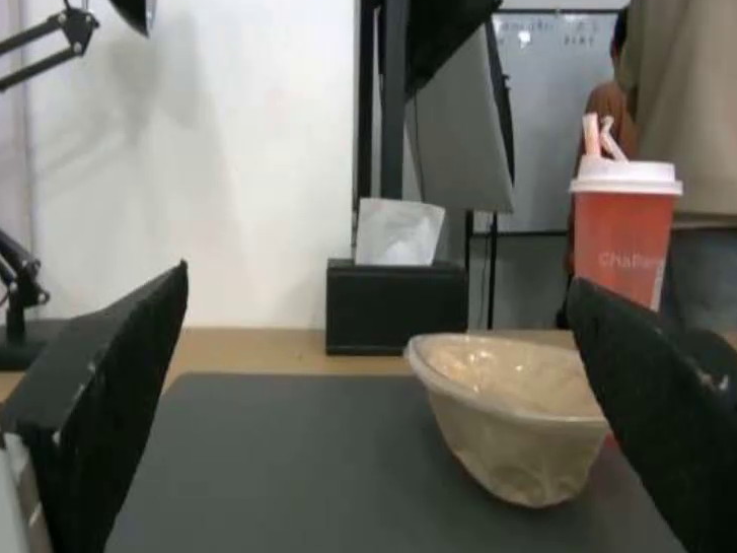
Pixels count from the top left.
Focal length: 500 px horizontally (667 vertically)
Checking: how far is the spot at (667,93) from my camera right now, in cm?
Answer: Looks like 111.1 cm.
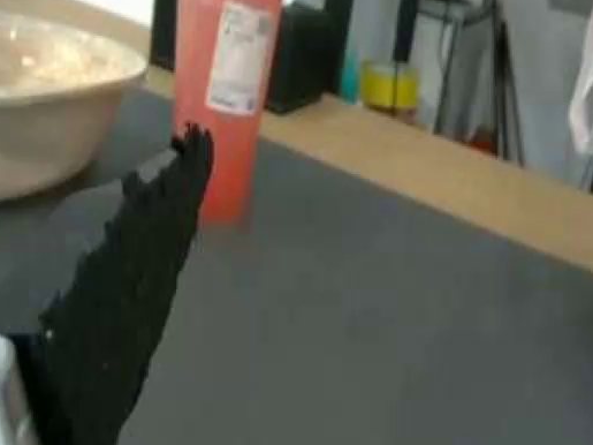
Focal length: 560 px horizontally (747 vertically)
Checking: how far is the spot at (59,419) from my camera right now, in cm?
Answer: Looks like 8.4 cm.
